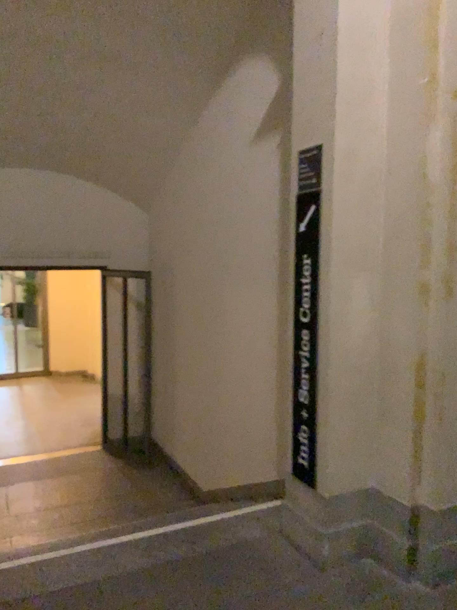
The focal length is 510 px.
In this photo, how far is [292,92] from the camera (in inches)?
107

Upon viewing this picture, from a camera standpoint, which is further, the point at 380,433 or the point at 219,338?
the point at 219,338

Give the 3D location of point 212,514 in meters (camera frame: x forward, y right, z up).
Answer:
(3.01, -0.10, -1.24)

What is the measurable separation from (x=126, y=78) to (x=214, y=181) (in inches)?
46.2

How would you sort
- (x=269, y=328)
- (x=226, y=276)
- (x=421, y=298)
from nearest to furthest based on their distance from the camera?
(x=421, y=298), (x=269, y=328), (x=226, y=276)

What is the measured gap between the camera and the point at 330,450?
2.55 metres

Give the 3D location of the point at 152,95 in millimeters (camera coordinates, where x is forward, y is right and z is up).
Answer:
(4625, -695, 1871)

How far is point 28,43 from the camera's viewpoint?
4086 millimetres

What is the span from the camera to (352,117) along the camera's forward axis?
2418mm

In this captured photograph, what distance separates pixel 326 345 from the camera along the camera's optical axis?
8.11ft

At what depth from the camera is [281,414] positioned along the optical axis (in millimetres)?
3543

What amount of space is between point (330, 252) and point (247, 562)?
1598mm

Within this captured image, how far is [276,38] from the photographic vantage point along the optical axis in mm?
3416

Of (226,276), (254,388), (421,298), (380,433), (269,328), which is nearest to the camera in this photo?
(421,298)

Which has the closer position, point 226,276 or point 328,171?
point 328,171

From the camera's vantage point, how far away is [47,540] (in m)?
3.64

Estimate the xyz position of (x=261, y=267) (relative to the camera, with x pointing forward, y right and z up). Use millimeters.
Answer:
(3730, 235, 264)

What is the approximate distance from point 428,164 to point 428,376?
0.97 metres

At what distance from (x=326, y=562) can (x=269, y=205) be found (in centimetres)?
226

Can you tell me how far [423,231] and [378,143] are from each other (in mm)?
498

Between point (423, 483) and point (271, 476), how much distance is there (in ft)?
4.85

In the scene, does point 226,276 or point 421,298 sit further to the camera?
point 226,276

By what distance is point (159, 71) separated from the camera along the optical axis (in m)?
4.35
